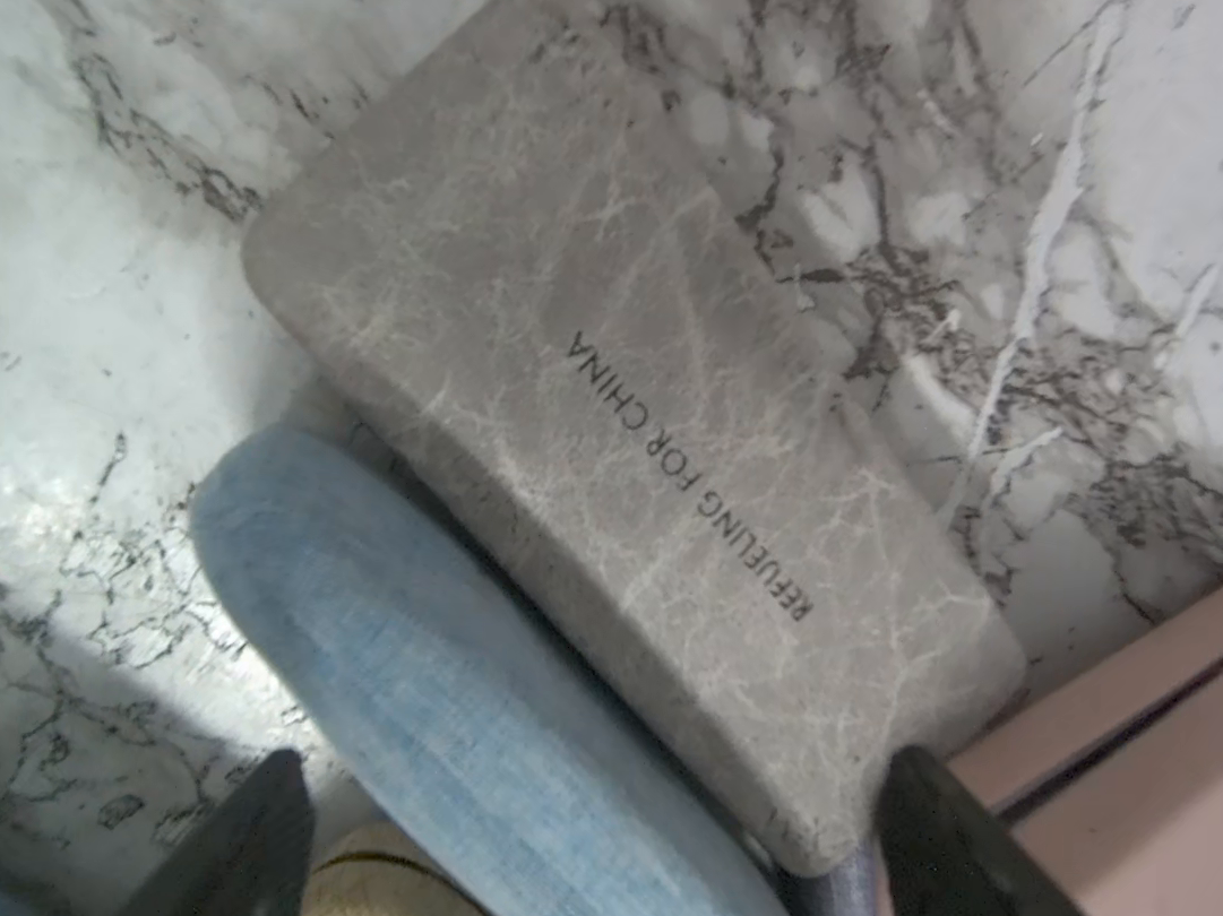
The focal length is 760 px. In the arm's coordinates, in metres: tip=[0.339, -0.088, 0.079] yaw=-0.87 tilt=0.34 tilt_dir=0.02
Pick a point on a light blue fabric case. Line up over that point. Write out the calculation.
Light blue fabric case: pixel (468, 701)
Going straight down, the gripper lands at: (554, 705)
Offset right in the image ≈ -0.012 m
Offset up in the image ≈ 0.004 m
Image right, in the arm's axes = (cos(yaw), sin(yaw)) = (cos(-0.87), sin(-0.87)) = (0.645, -0.764)
Image up, in the arm's axes = (-sin(yaw), cos(yaw)) = (0.764, 0.645)
Move = offset right * image right + offset up * image up = -0.012 * (0.645, -0.764) + 0.004 * (0.764, 0.645) = (-0.005, 0.012) m
Target = tip + move = (0.339, -0.088) + (-0.005, 0.012) = (0.334, -0.076) m
Distance to move = sqrt((-0.005)^2 + 0.012^2) = 0.013 m
Already lined up (within 0.02 m)? 0.013 < 0.02, so yes
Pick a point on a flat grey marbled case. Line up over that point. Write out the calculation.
Flat grey marbled case: pixel (622, 432)
Going straight down, the gripper lands at: (554, 705)
Offset right in the image ≈ 0.016 m
Offset up in the image ≈ 0.031 m
Image right, in the arm's axes = (cos(yaw), sin(yaw)) = (cos(-0.87), sin(-0.87)) = (0.645, -0.764)
Image up, in the arm's axes = (-sin(yaw), cos(yaw)) = (0.764, 0.645)
Move = offset right * image right + offset up * image up = 0.016 * (0.645, -0.764) + 0.031 * (0.764, 0.645) = (0.034, 0.008) m
Target = tip + move = (0.339, -0.088) + (0.034, 0.008) = (0.373, -0.080) m
Distance to move = sqrt(0.034^2 + 0.008^2) = 0.035 m
Already lined up (within 0.02 m)? 0.035 >= 0.02, so no
